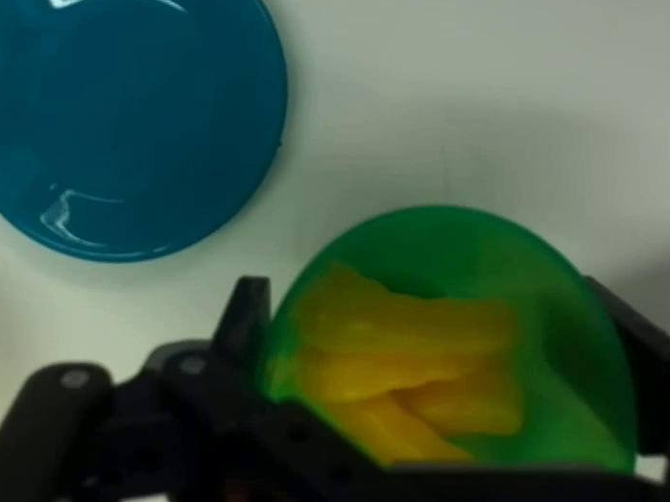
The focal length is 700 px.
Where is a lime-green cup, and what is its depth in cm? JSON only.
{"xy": [444, 237], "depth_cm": 15.1}
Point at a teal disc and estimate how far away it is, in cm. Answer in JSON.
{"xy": [118, 89], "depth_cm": 20.7}
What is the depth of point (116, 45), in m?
0.207
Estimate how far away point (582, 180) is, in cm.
20.7
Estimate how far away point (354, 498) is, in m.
0.081
